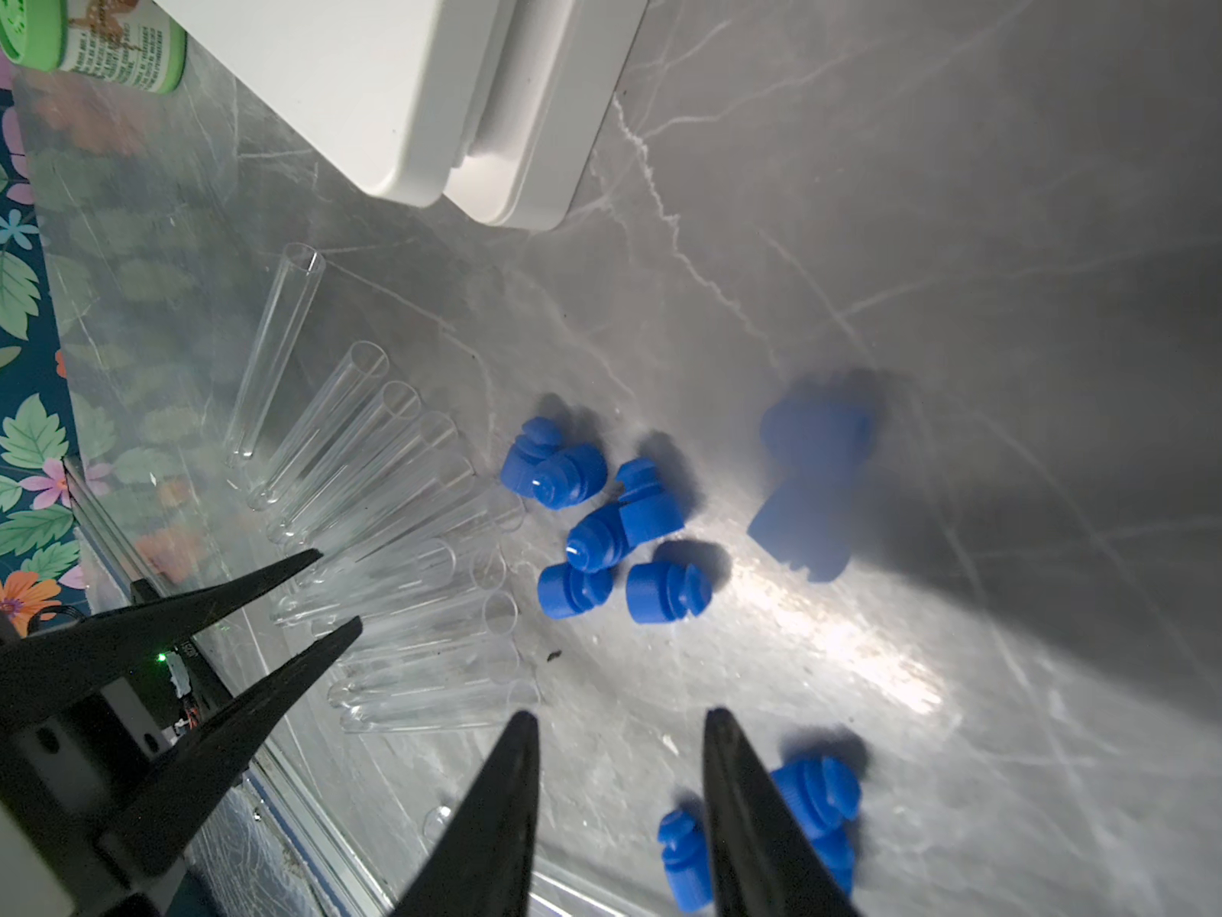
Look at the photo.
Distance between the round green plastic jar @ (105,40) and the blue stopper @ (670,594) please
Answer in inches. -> 12.6 in.
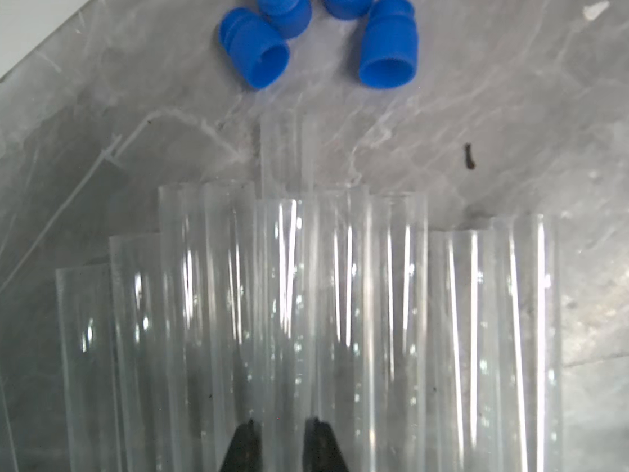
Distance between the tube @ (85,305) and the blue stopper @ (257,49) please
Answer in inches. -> 3.9 in.
